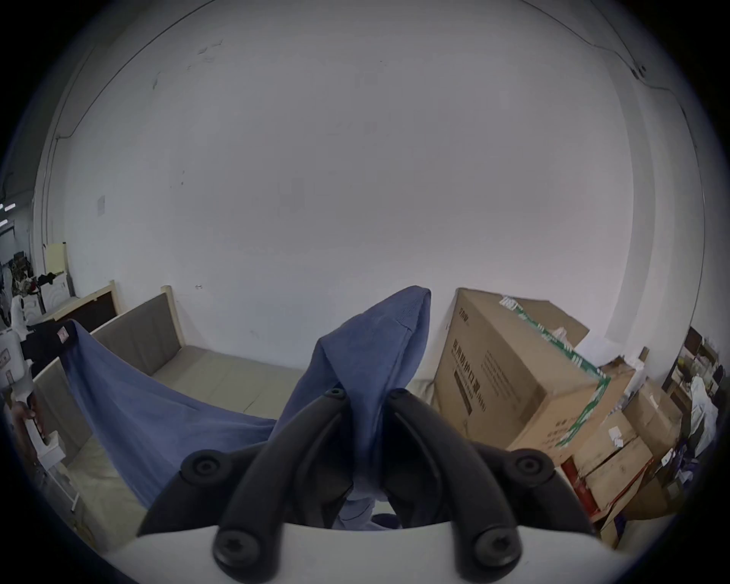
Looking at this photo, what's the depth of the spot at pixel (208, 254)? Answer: 86.7 centimeters
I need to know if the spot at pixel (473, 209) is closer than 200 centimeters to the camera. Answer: yes
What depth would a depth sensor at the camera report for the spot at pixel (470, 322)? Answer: 72.9 centimeters
